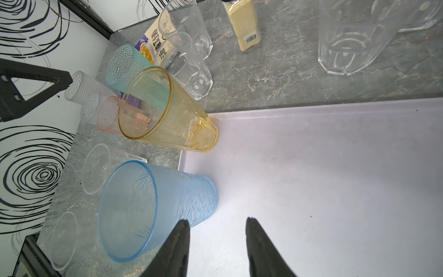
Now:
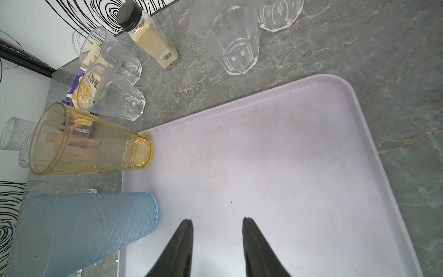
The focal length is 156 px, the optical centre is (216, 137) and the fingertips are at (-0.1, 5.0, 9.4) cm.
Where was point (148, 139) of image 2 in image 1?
[214, 123]
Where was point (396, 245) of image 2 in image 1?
out of view
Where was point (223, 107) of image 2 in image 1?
[316, 109]
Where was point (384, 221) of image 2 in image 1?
out of view
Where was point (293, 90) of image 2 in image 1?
[423, 108]
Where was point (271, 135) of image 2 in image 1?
[379, 154]
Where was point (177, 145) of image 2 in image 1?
[247, 138]
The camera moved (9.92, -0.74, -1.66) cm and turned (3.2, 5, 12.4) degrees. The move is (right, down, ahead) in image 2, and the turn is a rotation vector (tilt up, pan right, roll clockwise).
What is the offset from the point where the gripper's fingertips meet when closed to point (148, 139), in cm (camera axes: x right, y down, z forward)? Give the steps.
Match in image 1: (214, 123)
Lens distortion: small
Without the rotation = (214, 123) rotated by (-3.2, -5, -12.4) degrees = (198, 134)
Parallax in x = 198 − 148 = 50 px
Pixels from centre = 198 − 216 = -18 px
Depth = (focal length × move right − pixels from centre × move ahead) / parallax = (156 × 9.92 − (-18) × (-1.66)) / 50 = (1547.52 − 29.88) / 50 = 1517.64 / 50 = 30.4 cm
Right of the camera = (x − centre x) × depth / focal length = (148 − 216) × 30.4 / 156 = -13.3 cm
Down from the camera = (y − centre y) × depth / focal length = (139 − 137) × 30.4 / 156 = 0.4 cm
From the fingertips = (right, down, depth) − fingertips = (-13.3, 0.4, 30.4) − (-0.1, 5.0, 9.4) = (-13.2, -4.6, 21.0) cm
Between the fingers? no
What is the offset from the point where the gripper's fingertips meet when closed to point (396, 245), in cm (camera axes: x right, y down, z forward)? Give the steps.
Match in image 1: out of view, so can't triangulate
Depth ≈ 14.6 cm
Right of the camera ≈ 17.0 cm
Down from the camera ≈ 9.5 cm
From the fingertips = (right, down, depth) − fingertips = (17.0, 9.5, 14.6) − (-0.1, 5.0, 9.4) = (17.1, 4.5, 5.2) cm
Between the fingers? no
